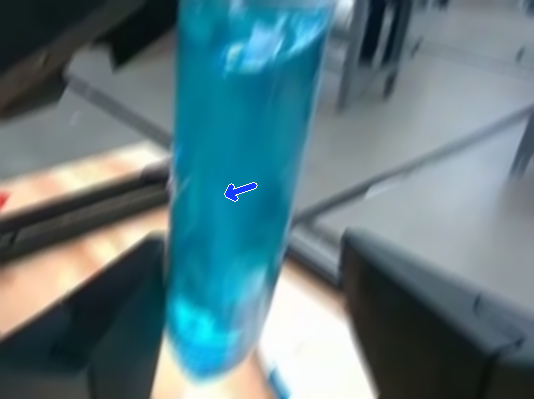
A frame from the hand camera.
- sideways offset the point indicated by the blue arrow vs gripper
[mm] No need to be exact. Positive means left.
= 9
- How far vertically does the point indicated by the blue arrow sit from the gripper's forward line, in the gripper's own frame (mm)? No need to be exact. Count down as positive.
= -28
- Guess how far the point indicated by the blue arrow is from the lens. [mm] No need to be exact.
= 72
